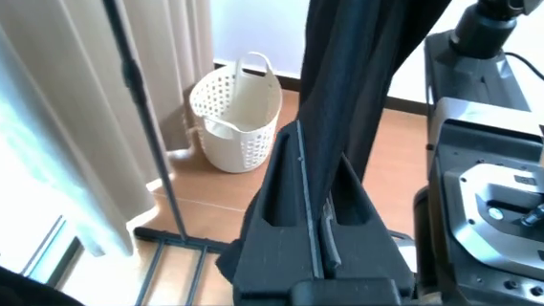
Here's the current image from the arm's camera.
1. Please determine how far apart pixel 178,50 and pixel 499,163 are. (Unit: m)
1.08 m
2. Checking: how far is pixel 230,179 from my camera right now (m)?
1.48 m
3. Tell me the distance from the camera to pixel 229,84. (Unit: m)
1.47 m
4. From the camera's point of view, is pixel 178,50 or pixel 207,88 farther away?
pixel 207,88
5. Work out how far pixel 499,163 is from the camera's viewpoint. (Unit: m)
0.43 m
6. How far does the camera sit from pixel 243,29 (m)?
1.67 m
7. Depth reading at pixel 62,72 (m)?
0.66 m
8. How much is the distance from pixel 230,179 to pixel 243,29 (m)?
0.81 m
